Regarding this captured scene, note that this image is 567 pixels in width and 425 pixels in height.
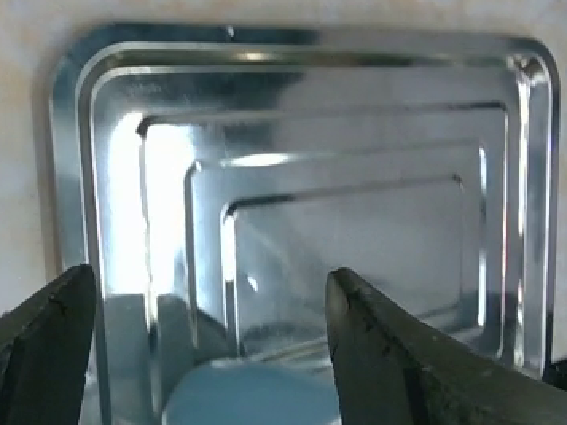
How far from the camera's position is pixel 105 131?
0.881 feet

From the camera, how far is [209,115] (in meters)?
0.300

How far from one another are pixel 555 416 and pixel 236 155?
25.3cm

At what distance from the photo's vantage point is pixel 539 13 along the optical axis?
44.6cm

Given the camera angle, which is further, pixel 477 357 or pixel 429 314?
pixel 429 314

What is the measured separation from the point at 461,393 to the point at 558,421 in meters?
0.014

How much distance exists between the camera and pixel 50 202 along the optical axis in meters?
0.259

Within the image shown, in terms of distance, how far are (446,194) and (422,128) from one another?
0.048 m

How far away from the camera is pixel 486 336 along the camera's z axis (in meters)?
0.443

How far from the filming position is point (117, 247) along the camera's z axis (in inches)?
10.94

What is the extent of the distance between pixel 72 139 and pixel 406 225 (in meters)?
0.215

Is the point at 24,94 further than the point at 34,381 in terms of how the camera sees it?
Yes

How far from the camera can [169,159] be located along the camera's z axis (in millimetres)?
289

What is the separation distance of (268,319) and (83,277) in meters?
0.206

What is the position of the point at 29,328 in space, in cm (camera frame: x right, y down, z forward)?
(-4.2, 1.9, 9.9)

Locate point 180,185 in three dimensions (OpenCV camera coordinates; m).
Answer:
(-0.049, -0.013, 0.294)

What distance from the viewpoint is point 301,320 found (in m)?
0.347

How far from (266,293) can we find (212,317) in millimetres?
34

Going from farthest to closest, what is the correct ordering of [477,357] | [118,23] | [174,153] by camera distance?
1. [174,153]
2. [118,23]
3. [477,357]

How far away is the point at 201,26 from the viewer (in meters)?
0.285

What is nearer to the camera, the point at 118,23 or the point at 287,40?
the point at 118,23

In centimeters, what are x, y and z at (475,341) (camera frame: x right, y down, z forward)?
(12.7, 8.7, 43.6)

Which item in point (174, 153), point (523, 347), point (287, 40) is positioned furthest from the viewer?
point (523, 347)
